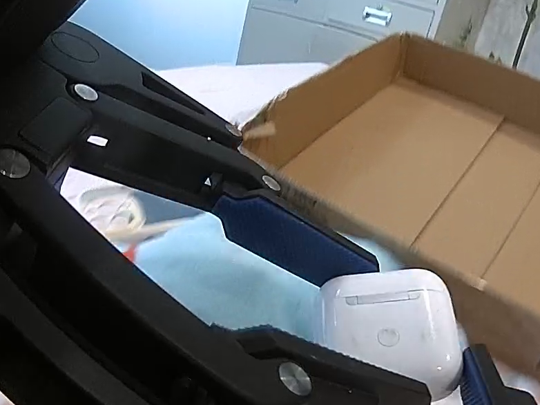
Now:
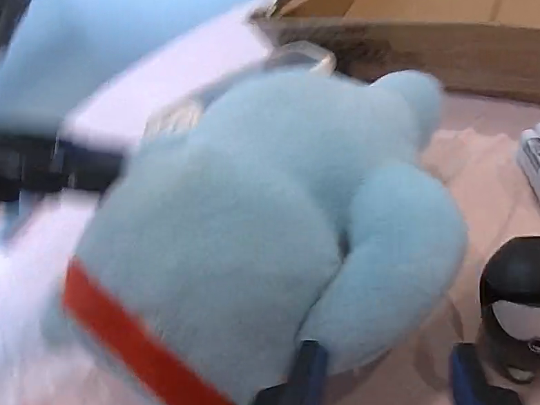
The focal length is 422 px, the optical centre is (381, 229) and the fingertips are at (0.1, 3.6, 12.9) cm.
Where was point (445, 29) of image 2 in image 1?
[368, 232]
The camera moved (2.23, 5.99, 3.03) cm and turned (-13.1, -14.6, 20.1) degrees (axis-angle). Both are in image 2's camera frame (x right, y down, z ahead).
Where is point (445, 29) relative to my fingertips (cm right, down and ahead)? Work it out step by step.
In image 1: (368, 232)
Lens distortion: too large to triangulate
Estimated depth ~ 24.5 cm
Right of the camera ~ 4.0 cm
Down from the camera ~ -12.7 cm
From the fingertips = (right, down, depth) - fingertips = (4.0, -12.7, 24.5) - (0.1, 3.6, 12.9) = (3.9, -16.3, 11.6) cm
Between the fingers? no
